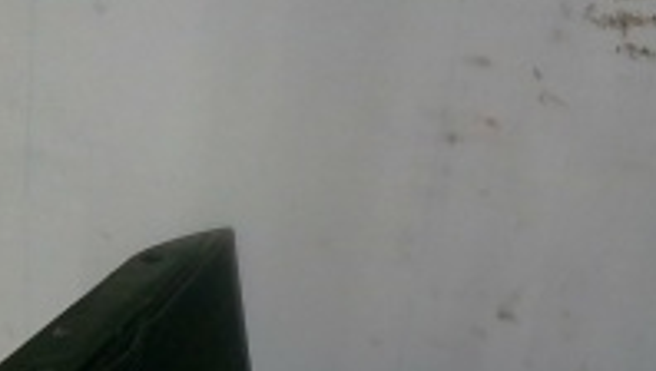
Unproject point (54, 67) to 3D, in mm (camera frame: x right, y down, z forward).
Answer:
(-112, -49, 336)

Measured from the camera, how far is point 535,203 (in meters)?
0.276

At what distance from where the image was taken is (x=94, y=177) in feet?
1.114

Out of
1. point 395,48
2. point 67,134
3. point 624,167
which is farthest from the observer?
point 67,134

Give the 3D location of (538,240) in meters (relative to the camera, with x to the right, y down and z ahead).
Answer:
(0.084, 0.022, 0.279)

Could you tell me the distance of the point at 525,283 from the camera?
0.283m

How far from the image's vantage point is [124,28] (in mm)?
322

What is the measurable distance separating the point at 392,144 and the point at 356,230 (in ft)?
0.130

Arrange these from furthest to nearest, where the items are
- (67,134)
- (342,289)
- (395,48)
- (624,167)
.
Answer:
(67,134)
(342,289)
(395,48)
(624,167)

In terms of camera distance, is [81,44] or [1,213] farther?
[1,213]

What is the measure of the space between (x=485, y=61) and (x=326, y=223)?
94 mm

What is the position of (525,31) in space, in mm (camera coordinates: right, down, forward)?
(75, -59, 267)

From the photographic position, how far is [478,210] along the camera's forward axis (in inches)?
11.20

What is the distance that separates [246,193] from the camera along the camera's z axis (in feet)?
1.040

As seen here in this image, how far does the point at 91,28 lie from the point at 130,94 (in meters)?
0.031

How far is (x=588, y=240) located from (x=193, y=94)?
17.3cm

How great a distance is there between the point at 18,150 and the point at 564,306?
0.809 ft

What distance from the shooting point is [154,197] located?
0.332m

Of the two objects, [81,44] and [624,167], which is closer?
[624,167]

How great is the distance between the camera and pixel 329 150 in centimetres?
30.1

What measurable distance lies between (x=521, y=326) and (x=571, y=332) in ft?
0.068

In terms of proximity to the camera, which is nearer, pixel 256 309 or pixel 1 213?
pixel 256 309

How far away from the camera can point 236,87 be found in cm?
31.0
